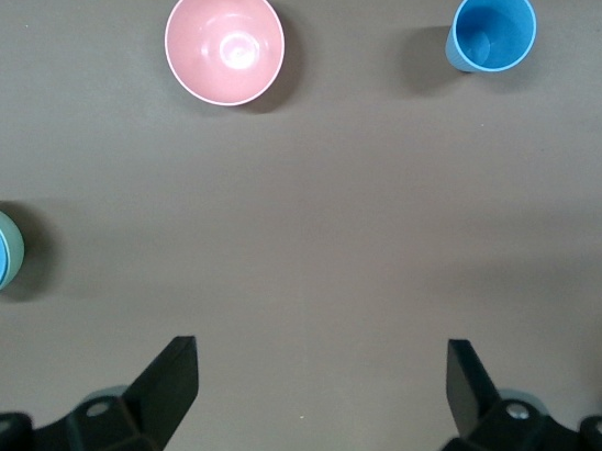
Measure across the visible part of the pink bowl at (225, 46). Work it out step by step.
Actual size ≈ 13.5 cm
Edges: (165, 43), (283, 43)
Size in the image = 283 - 165 = 118 px
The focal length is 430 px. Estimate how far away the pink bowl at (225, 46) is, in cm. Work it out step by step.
Distance = focal length × actual size / size in the image = 430 × 13.5 / 118 = 49.2 cm
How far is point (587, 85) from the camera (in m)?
0.53
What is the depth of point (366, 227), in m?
0.56
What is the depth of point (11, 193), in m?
0.56
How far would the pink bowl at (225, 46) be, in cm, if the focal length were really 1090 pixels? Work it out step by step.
Distance = focal length × actual size / size in the image = 1090 × 13.5 / 118 = 124.7 cm
